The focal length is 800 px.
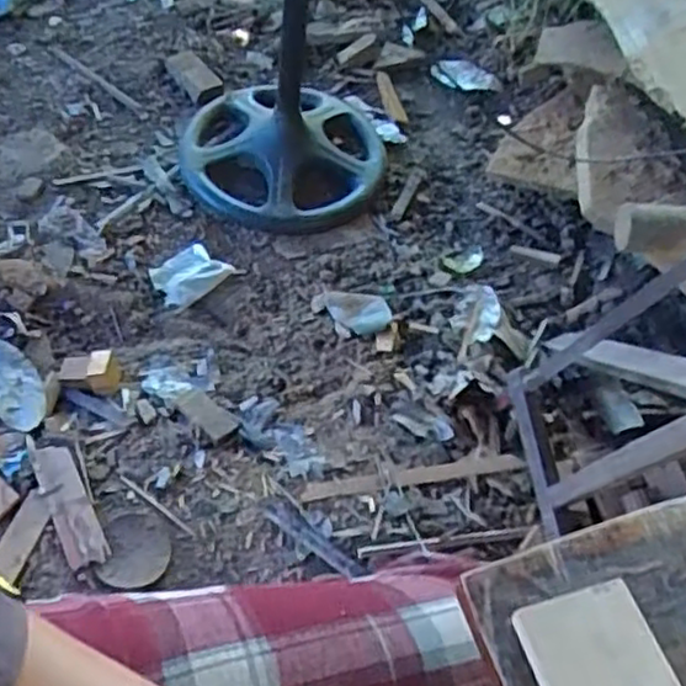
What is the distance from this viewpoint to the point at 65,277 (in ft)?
4.219

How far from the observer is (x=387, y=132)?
62.23 inches

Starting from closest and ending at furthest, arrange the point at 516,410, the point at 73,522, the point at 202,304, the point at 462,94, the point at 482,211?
the point at 73,522 < the point at 516,410 < the point at 202,304 < the point at 482,211 < the point at 462,94

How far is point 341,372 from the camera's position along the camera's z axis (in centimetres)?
124.0

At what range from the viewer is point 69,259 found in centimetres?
131.1

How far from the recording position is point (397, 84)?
1694mm

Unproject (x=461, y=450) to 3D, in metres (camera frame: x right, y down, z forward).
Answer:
(0.165, 0.146, 1.167)

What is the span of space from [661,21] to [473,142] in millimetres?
419

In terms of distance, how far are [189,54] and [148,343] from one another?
77.1 cm

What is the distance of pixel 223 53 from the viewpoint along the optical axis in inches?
67.81

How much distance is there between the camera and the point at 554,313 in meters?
1.364

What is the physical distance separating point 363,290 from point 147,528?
517 millimetres

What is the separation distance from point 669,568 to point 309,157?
1159 millimetres

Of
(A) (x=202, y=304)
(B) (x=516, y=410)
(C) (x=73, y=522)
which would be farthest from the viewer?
(A) (x=202, y=304)

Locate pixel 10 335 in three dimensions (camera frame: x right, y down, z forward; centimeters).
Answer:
(-51.5, -1.2, 121.4)

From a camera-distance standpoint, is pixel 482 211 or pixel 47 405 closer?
pixel 47 405

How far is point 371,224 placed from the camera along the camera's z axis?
1.429m

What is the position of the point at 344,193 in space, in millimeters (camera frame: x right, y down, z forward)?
(2, -274, 1436)

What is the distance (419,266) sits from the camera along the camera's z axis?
1.385m

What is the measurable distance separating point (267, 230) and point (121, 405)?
40.7 centimetres

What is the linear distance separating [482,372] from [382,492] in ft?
0.830

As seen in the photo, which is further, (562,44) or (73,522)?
(562,44)
